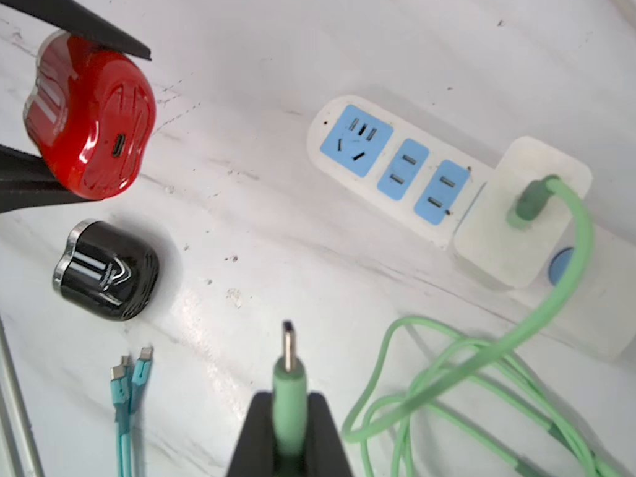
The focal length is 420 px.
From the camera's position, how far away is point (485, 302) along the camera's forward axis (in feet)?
0.809

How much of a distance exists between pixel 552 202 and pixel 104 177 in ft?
0.568

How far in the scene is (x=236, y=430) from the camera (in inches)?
10.57

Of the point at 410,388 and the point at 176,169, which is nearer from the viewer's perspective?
the point at 410,388

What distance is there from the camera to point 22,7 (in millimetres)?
114

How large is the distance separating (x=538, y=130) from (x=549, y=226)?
0.110m

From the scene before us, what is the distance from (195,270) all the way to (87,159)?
0.156 metres

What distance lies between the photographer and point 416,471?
9.56 inches

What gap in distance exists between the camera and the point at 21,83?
36.8cm

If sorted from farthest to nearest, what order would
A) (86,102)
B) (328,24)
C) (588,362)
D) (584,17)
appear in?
(328,24), (584,17), (588,362), (86,102)

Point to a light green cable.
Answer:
[479, 358]

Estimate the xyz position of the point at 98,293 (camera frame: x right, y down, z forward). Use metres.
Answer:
(-0.147, 0.033, 0.272)

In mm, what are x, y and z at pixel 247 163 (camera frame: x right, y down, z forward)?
(-52, -52, 296)

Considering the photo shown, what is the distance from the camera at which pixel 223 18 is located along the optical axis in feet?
1.056

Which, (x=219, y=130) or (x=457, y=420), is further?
(x=219, y=130)

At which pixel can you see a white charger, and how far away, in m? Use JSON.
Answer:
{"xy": [499, 244], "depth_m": 0.171}

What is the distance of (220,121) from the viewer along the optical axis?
30.7cm

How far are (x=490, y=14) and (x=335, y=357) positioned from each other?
9.05 inches

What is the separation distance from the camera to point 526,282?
0.167 m
